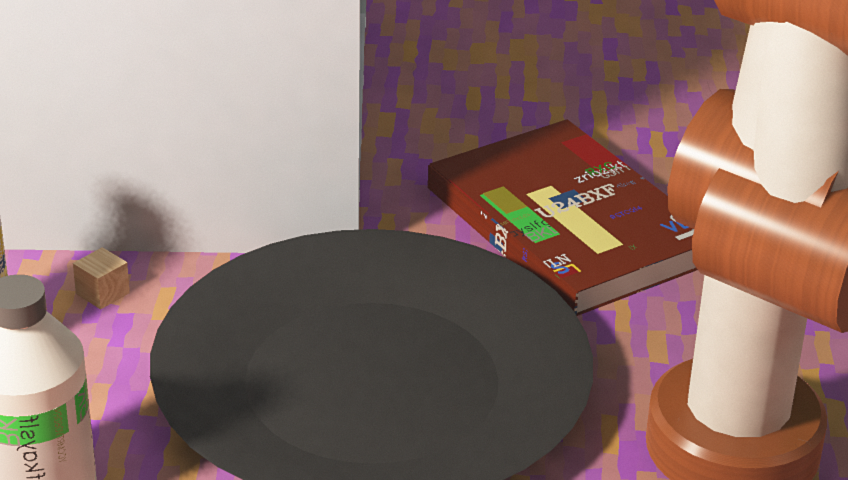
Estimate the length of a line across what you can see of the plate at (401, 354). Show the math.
Physical span ≈ 26.3 cm
Edge pixels: (150, 354), (592, 354)
Apparent span = 592 - 150 = 442 px
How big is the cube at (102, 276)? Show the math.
Physical span ≈ 3.8 cm
Edge pixels: (76, 292), (126, 263)
Apparent span = sqrt((126 - 76)^2 + (292 - 263)^2) = 58 px
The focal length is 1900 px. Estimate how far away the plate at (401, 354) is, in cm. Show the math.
Depth = focal length * physical span / apparent span = 1900 * 26.3 / 442 = 113.1 cm
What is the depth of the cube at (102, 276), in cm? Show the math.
Depth = focal length * physical span / apparent span = 1900 * 3.8 / 58 = 124.5 cm
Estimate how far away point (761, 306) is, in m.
1.008
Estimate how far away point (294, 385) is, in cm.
113.6
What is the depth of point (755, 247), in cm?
95.7
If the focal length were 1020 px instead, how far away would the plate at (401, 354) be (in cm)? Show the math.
Depth = focal length * physical span / apparent span = 1020 * 26.3 / 442 = 60.7 cm
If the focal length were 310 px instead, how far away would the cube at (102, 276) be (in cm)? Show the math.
Depth = focal length * physical span / apparent span = 310 * 3.8 / 58 = 20.3 cm
